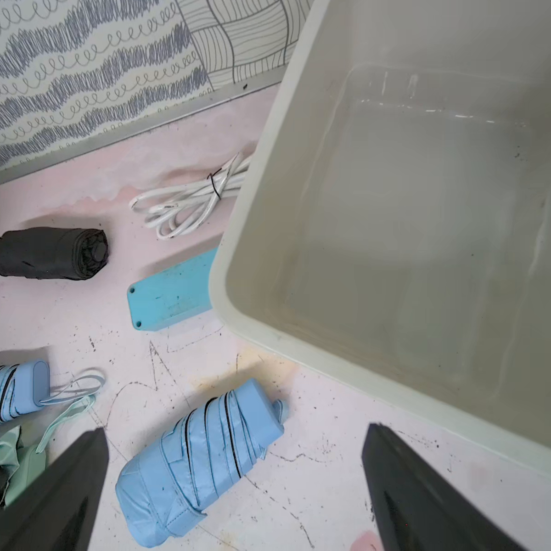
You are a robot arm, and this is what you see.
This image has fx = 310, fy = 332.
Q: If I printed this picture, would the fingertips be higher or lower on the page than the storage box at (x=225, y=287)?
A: lower
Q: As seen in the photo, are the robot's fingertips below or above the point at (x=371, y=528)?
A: above
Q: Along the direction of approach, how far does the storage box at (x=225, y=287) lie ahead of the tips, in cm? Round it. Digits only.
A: 10
